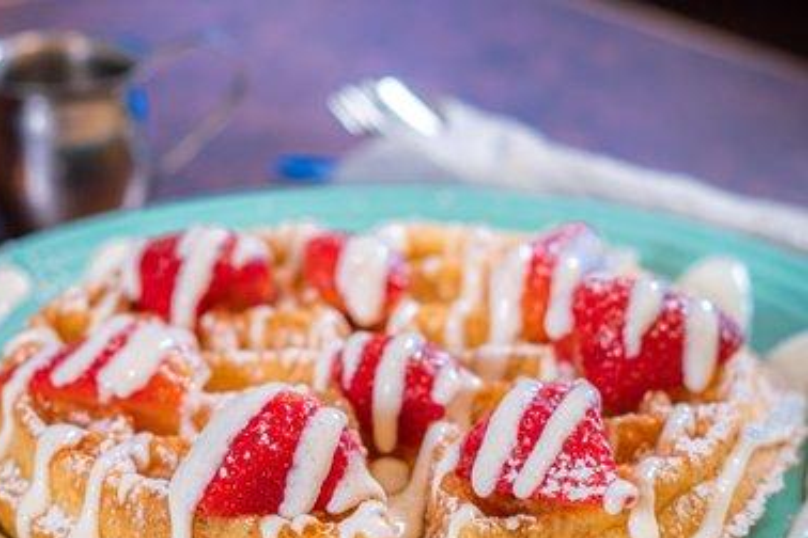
In real life, the strawberry slice on waffle @ (276, 457) is about 40 mm long.
Measured across, the sliced strawberry @ (653, 353) comes to 31 mm.
The estimated distance from the sliced strawberry @ (653, 353) to the silver creamer pitcher @ (75, 120) is 211 mm.
